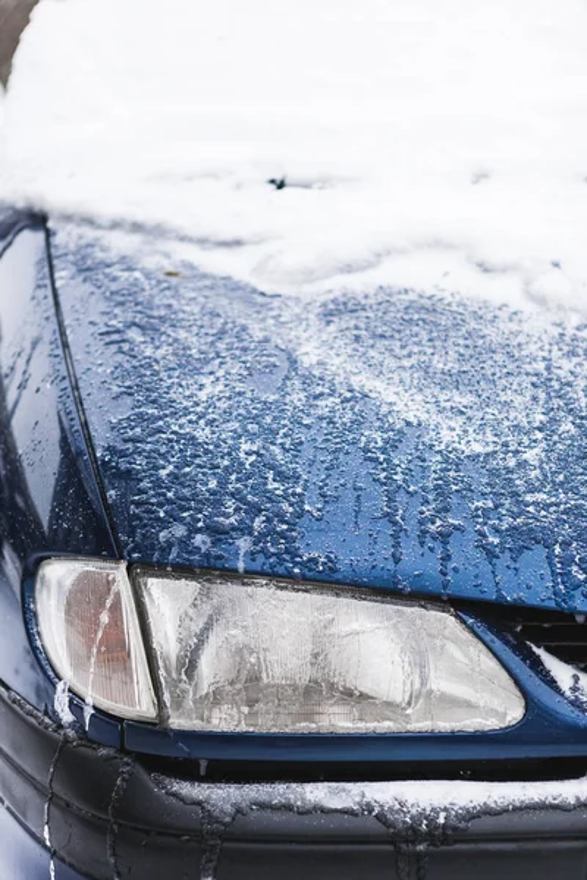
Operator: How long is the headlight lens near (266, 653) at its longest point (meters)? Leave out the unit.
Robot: 0.5
